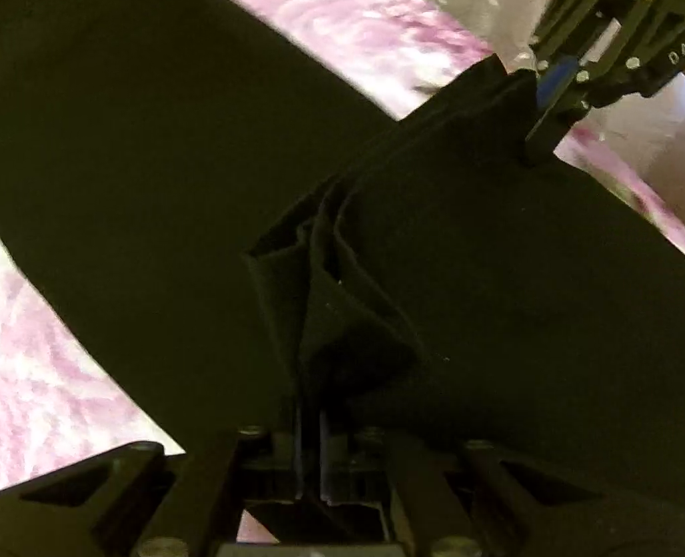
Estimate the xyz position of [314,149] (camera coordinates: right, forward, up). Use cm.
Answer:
(-1.5, 27.3, 7.2)

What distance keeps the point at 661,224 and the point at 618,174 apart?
0.049 metres

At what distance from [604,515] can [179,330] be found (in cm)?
20.1

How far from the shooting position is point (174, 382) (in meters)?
0.216

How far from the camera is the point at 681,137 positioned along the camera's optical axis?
718 millimetres

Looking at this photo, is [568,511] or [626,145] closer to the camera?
[568,511]

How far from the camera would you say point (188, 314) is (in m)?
0.228

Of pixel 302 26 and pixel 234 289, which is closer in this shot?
pixel 234 289

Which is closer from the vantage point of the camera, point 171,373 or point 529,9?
point 171,373

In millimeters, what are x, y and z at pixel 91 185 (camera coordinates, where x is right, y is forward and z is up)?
(-143, 257, 55)

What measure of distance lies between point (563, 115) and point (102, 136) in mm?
265

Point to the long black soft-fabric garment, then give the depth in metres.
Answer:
[162, 143], 0.268 metres

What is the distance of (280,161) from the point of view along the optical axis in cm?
26.6

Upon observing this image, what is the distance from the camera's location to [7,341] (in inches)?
8.75

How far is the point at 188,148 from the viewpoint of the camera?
26.7 cm

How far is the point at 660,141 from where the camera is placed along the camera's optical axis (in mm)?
760

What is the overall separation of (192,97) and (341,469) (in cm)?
25.3

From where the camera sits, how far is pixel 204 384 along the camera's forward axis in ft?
0.705
